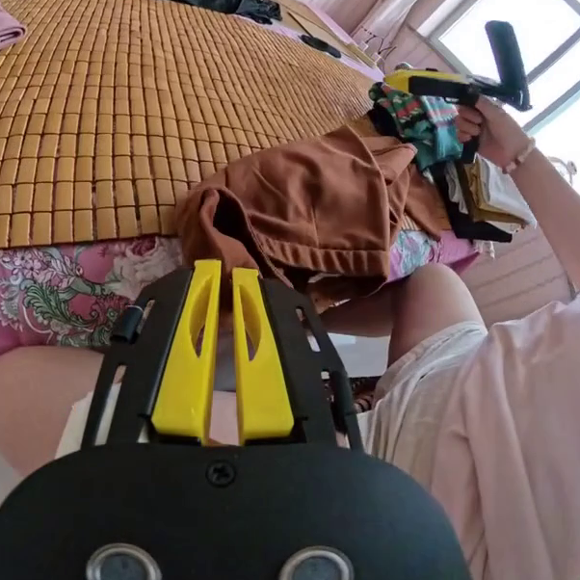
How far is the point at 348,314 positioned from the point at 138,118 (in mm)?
682

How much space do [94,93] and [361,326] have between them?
811 millimetres

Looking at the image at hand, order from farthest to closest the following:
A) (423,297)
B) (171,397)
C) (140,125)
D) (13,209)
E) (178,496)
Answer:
(423,297) > (140,125) > (13,209) > (171,397) > (178,496)

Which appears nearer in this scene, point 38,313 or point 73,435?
point 73,435

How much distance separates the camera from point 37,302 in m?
0.187

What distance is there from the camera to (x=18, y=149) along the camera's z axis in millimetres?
183

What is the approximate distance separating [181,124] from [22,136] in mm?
236

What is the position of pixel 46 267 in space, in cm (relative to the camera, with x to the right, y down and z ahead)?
(-24.0, -1.7, 19.6)

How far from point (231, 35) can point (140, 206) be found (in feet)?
2.241

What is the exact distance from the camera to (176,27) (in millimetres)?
430

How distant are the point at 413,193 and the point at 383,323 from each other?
39.0 centimetres

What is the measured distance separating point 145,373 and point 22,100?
447 millimetres

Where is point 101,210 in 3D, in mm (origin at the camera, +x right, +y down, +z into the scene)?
(-206, -86, 241)

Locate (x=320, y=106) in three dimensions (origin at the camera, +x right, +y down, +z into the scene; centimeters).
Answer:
(10.4, -48.6, 63.1)

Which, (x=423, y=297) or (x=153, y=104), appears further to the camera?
(x=423, y=297)

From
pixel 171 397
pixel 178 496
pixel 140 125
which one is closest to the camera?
pixel 178 496

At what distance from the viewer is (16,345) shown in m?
0.172

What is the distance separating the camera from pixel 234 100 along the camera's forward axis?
17.22 inches

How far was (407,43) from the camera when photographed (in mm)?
1523

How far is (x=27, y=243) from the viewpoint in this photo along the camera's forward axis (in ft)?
0.599

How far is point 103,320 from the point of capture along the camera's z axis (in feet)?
0.765

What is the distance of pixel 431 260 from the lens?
0.713 metres

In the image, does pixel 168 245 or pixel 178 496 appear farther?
pixel 168 245
